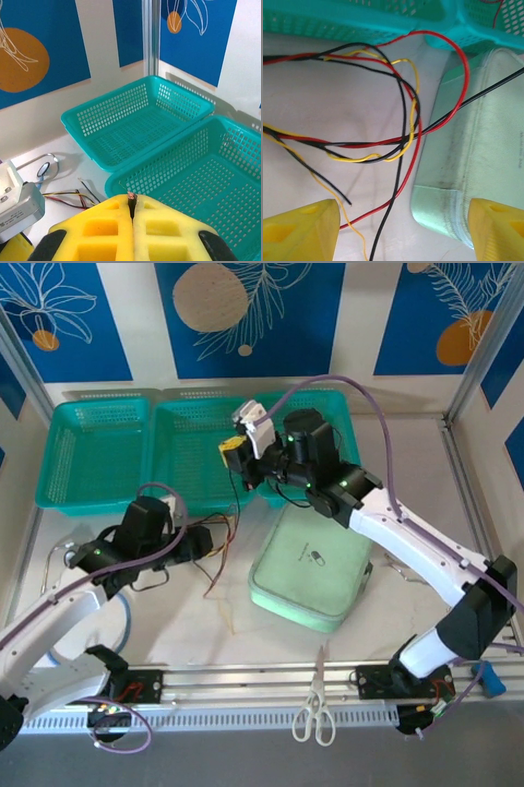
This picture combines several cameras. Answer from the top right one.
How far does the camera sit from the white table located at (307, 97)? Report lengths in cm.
24.4 centimeters.
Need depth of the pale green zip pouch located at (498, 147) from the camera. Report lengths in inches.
Looks like 9.8 inches.
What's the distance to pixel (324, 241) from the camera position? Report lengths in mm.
80 millimeters.
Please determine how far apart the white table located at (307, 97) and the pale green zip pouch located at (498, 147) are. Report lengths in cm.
approx 22.8 centimeters
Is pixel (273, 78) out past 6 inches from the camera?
yep
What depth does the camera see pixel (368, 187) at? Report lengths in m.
About 0.262 meters.
